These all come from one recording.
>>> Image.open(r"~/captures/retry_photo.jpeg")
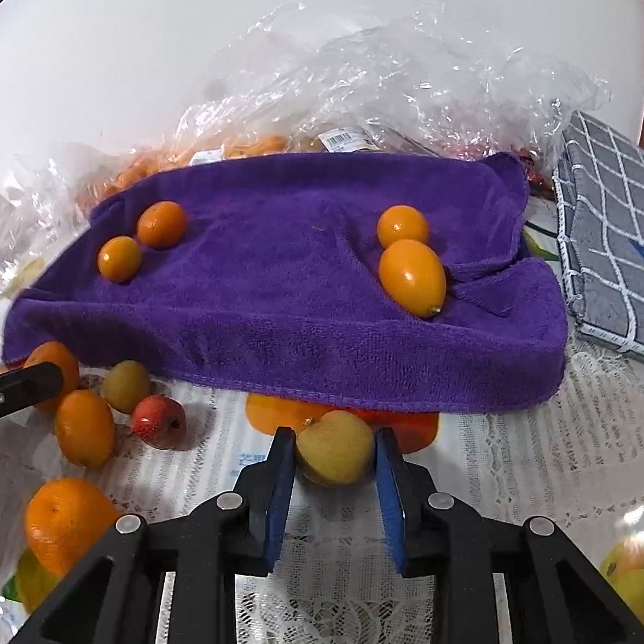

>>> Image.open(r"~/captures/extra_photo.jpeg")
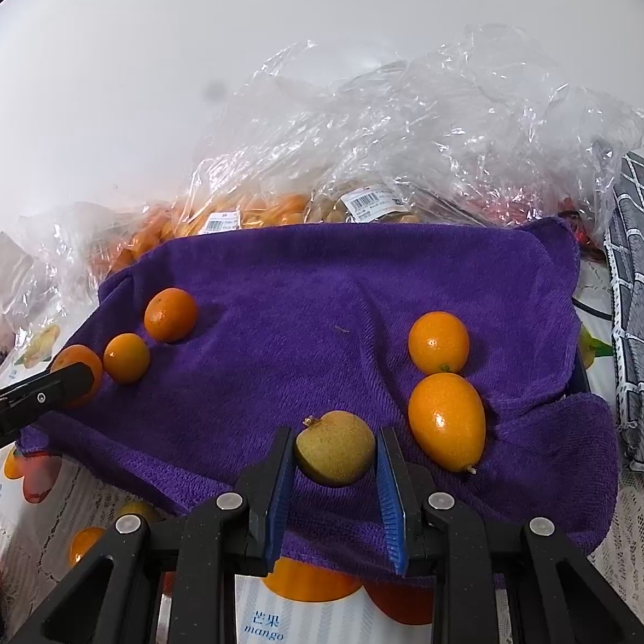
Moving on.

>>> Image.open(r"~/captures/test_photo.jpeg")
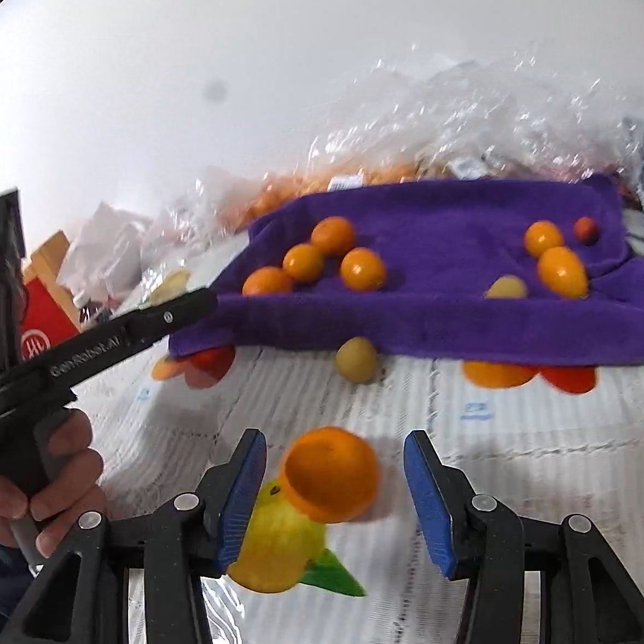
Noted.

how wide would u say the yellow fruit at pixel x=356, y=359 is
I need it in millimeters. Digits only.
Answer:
26
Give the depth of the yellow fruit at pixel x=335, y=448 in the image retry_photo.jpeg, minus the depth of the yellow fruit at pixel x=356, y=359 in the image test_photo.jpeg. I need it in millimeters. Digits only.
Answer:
-81
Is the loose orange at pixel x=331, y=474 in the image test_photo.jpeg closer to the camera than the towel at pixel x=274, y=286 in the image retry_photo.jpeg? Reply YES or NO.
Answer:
YES
